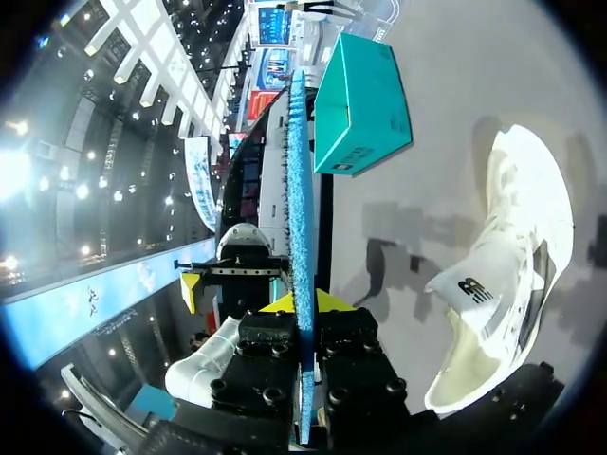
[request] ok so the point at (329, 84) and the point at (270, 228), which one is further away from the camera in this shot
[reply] point at (270, 228)
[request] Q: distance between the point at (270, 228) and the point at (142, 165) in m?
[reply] 5.15
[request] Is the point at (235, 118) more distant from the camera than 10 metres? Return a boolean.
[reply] False
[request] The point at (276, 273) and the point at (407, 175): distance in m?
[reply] 0.32
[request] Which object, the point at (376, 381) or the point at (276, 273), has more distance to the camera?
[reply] point at (276, 273)
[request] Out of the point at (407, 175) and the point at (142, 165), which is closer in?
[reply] point at (407, 175)
